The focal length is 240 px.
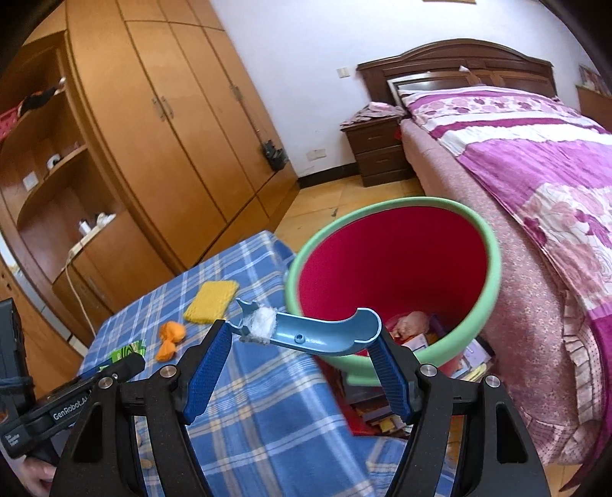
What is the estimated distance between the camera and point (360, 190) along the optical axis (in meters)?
1.80

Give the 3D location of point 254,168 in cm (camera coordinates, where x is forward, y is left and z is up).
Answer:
(157.5, 33.1, 66.8)

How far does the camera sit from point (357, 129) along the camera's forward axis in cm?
149.9

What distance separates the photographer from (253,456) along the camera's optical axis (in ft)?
0.50

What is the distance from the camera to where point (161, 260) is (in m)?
0.95

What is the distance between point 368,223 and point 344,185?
1771 millimetres

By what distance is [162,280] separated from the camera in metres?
0.94

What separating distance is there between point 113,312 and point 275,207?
1.35 metres

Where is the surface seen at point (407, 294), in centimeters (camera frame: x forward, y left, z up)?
(39.6, -19.4, -5.9)

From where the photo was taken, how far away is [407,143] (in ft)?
3.99

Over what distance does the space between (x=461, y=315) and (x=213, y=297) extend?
15.22 inches

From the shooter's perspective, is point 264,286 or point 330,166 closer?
point 264,286

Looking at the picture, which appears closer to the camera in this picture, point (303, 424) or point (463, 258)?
point (303, 424)

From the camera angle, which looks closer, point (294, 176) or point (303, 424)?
point (303, 424)

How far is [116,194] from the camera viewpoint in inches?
29.55

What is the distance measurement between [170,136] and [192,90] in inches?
16.65

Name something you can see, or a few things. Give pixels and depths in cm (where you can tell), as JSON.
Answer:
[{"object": "wooden wardrobe", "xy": [172, 115], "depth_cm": 92.2}, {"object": "net", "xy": [210, 302]}, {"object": "peel", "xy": [170, 338], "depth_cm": 30.4}, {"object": "purple cover", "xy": [536, 164]}]

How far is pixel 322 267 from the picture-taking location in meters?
0.33
